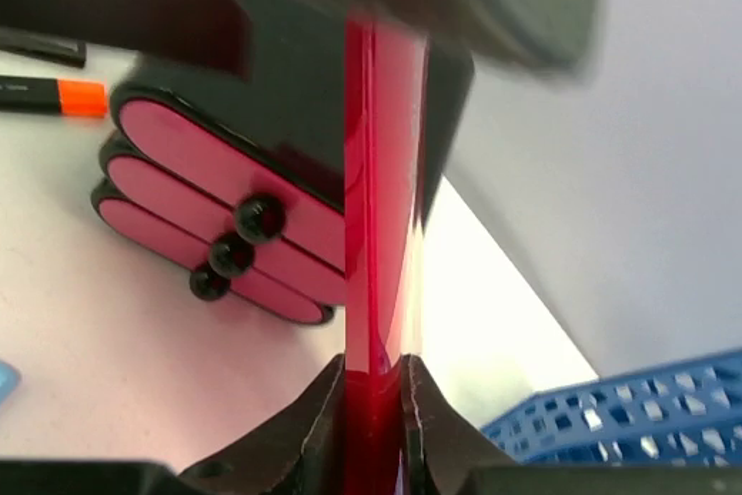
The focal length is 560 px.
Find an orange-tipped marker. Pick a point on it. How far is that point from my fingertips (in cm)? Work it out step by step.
Where the fingertips would meet: at (377, 366), depth ≈ 14.9 cm
Orange-tipped marker: at (30, 93), depth ≈ 40.5 cm
Ahead = object depth - fingertip depth = 40.5 - 14.9 = 25.6 cm
Right of the fingertips ≈ -26.5 cm
Down from the fingertips ≈ -17.1 cm
Straight-line distance = √(ahead² + right² + down²) = √(25.6² + (-26.5)² + (-17.1)²) = 40.6 cm
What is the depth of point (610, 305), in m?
0.620
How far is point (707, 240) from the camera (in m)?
0.511
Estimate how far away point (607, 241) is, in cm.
57.4
